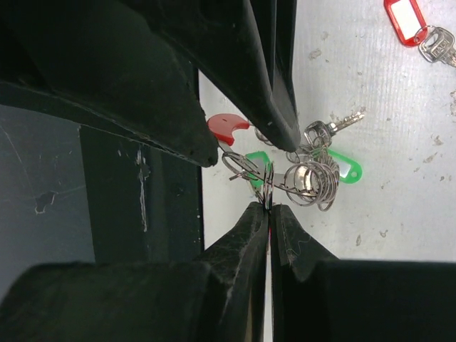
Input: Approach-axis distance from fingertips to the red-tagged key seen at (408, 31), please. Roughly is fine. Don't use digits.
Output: sixteen centimetres
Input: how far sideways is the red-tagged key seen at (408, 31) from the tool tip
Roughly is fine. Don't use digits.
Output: eleven centimetres to the right
